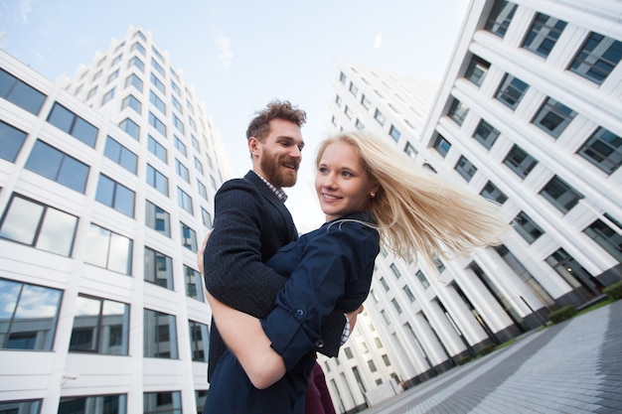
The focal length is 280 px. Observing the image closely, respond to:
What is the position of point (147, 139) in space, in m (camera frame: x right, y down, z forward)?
(-11.83, -4.89, 20.58)

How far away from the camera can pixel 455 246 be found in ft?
8.66

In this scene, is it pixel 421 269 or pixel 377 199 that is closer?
pixel 377 199

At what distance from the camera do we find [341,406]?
43.2m

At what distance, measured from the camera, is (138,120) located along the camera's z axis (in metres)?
20.9

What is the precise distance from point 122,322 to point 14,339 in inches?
146

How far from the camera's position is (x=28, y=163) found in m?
11.8

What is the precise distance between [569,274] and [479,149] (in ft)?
32.3

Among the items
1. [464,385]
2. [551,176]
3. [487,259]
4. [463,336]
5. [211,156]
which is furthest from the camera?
[211,156]

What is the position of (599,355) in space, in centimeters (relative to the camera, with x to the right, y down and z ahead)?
(698, 360, 687)

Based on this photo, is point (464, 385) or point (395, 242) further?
point (464, 385)

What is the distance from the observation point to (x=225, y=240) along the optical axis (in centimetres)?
138

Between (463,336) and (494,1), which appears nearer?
(494,1)

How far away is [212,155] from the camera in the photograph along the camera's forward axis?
34.2 meters

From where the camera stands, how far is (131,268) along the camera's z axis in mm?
14203

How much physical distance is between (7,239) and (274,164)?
12.8 meters

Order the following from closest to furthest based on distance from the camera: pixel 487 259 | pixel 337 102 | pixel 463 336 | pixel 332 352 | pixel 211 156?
pixel 332 352 < pixel 487 259 < pixel 463 336 < pixel 211 156 < pixel 337 102

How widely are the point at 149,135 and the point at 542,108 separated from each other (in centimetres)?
2631

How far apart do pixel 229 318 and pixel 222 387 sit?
36cm

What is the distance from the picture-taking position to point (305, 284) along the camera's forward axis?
4.25 ft

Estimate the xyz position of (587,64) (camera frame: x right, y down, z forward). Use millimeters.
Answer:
(14071, -7276, 14453)

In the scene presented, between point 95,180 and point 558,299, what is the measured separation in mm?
27840

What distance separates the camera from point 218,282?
1.29 m
